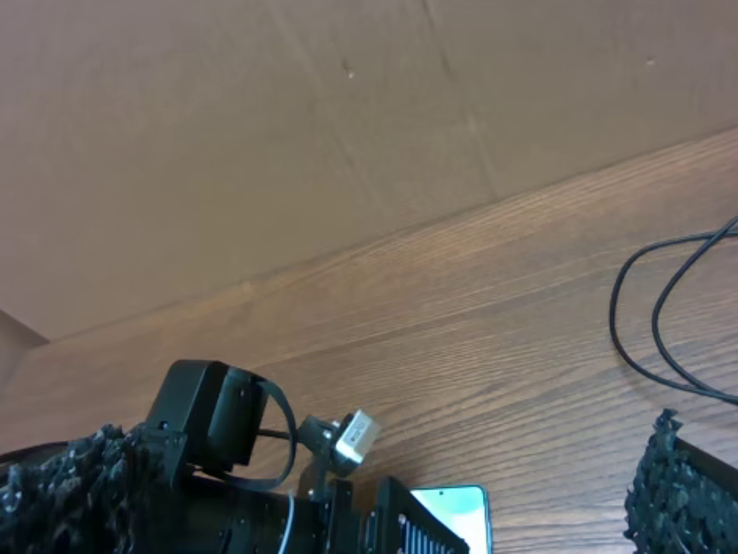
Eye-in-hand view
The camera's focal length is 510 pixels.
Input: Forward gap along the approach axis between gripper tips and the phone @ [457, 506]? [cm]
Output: About 22.7 centimetres.
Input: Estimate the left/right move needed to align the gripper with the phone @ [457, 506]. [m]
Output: It comes to 0.049 metres to the right.
